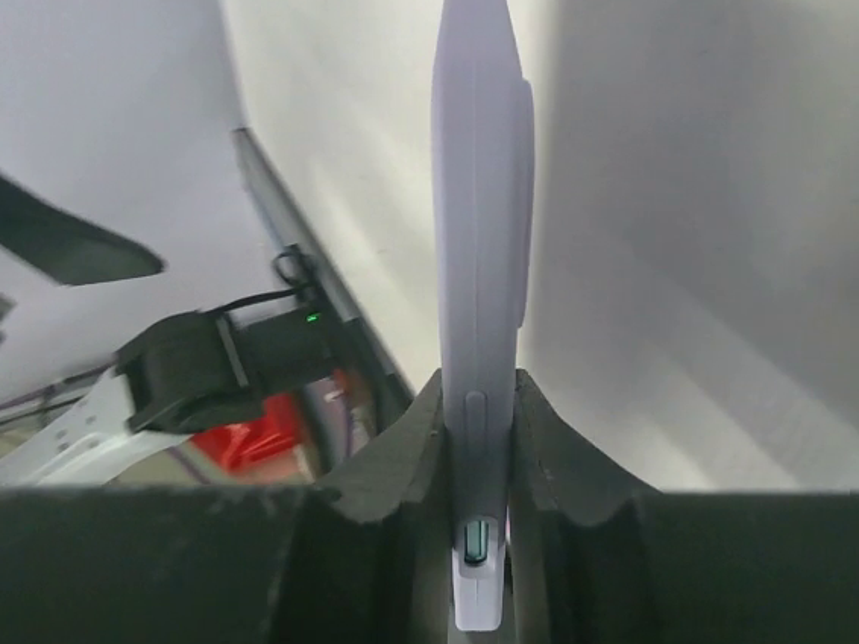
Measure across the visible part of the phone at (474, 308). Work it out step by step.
Actual size: about 1.3 cm
Edge pixels: (439, 308), (524, 308)
Size in the image = 524 - 439 = 85 px
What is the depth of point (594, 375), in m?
0.179
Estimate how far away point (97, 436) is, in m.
0.416
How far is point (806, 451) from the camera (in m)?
0.118
